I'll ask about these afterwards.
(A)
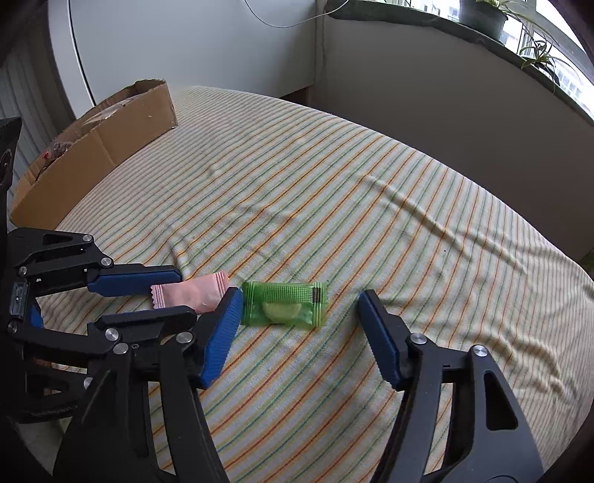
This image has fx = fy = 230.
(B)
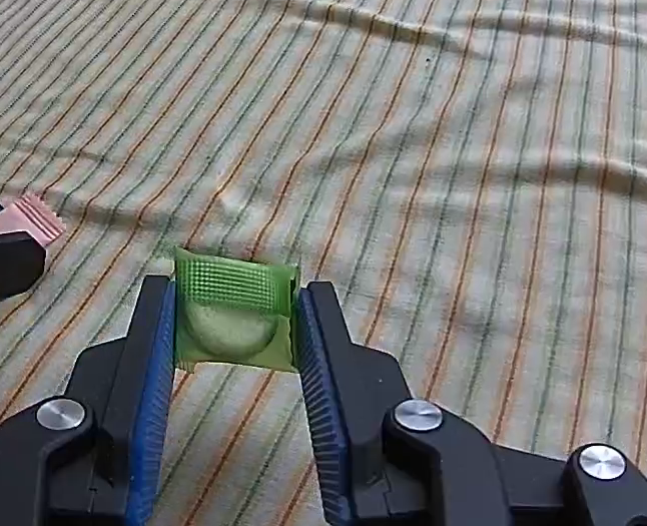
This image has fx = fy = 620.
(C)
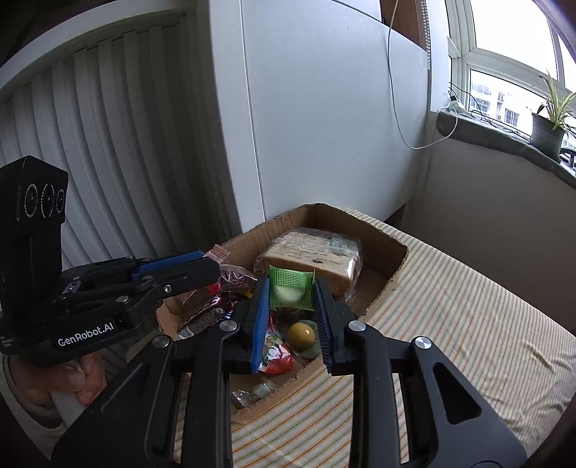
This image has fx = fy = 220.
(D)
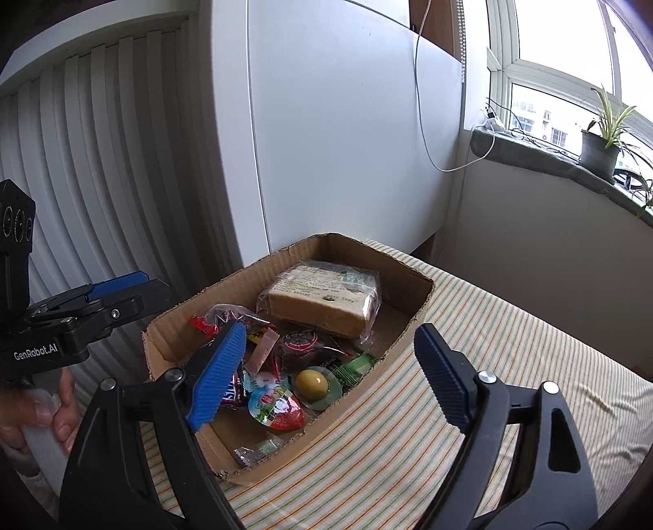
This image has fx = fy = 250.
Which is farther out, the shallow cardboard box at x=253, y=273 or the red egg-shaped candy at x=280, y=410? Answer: the shallow cardboard box
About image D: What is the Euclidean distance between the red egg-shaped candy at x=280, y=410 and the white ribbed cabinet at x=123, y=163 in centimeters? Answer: 32.2 centimeters
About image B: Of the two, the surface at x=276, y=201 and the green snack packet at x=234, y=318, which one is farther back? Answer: the surface at x=276, y=201
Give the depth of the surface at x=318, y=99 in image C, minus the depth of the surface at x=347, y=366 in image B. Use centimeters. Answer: 16.3 centimeters
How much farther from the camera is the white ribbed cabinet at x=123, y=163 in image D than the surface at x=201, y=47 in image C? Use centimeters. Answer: 6.1 centimeters
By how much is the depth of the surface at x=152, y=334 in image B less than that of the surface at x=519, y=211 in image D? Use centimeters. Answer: 41.7 centimeters
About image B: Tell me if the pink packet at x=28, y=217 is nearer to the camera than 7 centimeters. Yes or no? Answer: no
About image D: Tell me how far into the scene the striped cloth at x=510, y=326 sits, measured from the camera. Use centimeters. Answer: 24.2 centimeters
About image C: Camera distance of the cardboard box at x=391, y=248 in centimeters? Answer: 24.5 centimeters
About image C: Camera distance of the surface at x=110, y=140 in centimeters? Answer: 21.5 centimeters
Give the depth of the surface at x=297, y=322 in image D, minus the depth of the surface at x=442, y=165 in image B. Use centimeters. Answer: 6.0 centimeters
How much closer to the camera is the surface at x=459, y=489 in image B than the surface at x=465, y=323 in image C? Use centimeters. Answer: 11.6 centimeters
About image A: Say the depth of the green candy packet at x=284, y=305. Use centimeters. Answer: 11.3 centimeters
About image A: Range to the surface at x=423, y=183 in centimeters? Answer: 16.6 centimeters
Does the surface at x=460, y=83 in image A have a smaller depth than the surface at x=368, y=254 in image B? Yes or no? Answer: no
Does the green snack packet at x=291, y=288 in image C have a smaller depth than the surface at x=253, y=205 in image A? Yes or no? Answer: yes
